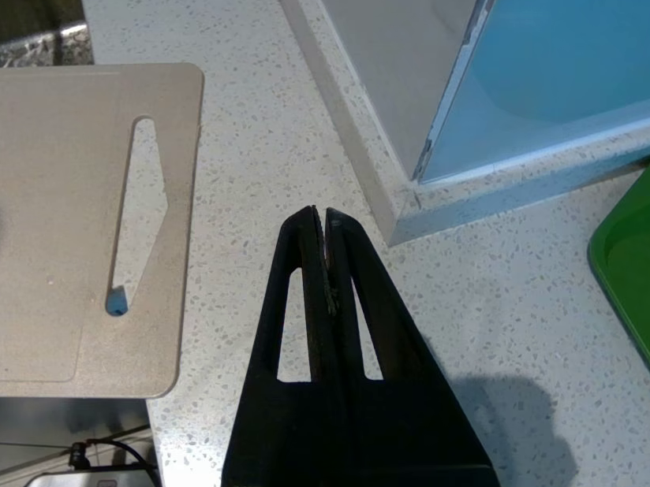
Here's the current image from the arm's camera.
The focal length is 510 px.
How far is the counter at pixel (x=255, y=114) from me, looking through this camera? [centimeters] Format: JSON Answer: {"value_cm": 38.3}
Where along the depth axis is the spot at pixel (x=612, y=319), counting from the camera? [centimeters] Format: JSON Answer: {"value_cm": 33.6}
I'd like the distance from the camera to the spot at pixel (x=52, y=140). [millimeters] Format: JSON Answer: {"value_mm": 361}
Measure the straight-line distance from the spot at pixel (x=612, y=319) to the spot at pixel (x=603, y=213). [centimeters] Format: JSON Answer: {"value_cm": 7.7}
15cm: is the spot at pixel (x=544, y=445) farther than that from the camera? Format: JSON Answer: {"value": true}
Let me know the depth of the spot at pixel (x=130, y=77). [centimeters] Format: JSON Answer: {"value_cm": 39.0}
